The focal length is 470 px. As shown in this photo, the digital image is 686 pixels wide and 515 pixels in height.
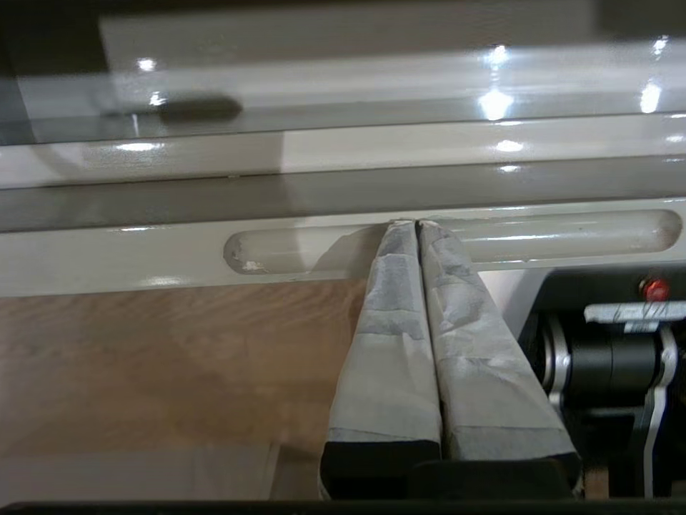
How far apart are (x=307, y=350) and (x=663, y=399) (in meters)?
0.541

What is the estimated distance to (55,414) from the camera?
0.871 m

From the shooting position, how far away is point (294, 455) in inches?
35.16

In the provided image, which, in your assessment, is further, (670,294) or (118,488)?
(118,488)

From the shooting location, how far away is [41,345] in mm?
821

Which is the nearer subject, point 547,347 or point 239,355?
point 547,347

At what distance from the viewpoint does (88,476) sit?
83.8 centimetres

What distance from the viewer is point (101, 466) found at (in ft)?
2.808

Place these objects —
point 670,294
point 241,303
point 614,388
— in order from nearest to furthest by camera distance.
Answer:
1. point 670,294
2. point 614,388
3. point 241,303

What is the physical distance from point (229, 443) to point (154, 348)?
231 millimetres

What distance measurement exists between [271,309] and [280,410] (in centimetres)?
21.0

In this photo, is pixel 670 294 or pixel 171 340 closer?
pixel 670 294

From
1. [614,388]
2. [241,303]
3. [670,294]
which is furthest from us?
[241,303]

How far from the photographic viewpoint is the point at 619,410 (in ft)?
1.947

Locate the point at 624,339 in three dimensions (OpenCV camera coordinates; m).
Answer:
(0.362, 0.105, 0.568)

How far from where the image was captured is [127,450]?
887 millimetres

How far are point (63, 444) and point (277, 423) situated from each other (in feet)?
1.317

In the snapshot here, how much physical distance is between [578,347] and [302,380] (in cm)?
46.7

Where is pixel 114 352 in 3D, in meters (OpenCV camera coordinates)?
(-0.393, 0.164, 0.822)

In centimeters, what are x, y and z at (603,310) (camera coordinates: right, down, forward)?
(29.5, 6.0, 50.3)

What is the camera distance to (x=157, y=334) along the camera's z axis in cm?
80.6

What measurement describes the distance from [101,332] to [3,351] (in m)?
0.178

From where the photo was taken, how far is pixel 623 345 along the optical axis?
1.865 feet
